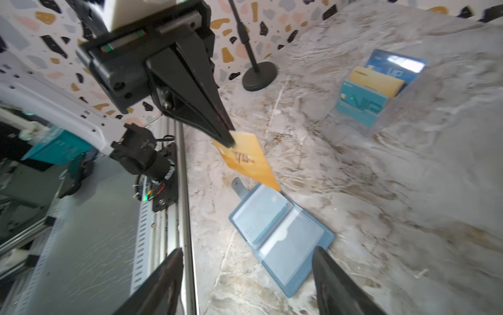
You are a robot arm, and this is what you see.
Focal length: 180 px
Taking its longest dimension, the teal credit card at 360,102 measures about 3.1 in.
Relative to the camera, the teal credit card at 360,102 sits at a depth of 12.5 in.
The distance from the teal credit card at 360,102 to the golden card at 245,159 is 10.8 in.
